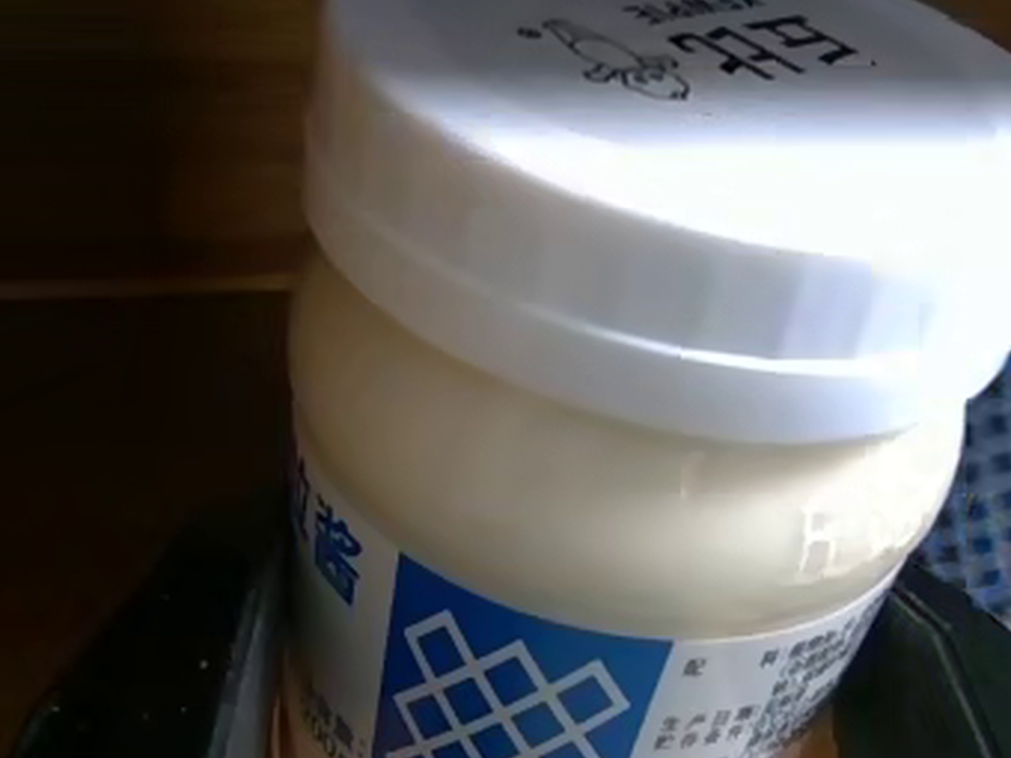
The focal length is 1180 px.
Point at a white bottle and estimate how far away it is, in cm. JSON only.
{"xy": [685, 215], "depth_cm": 6.0}
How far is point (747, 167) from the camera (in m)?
0.07
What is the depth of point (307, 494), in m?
0.09
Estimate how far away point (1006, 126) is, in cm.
7.4
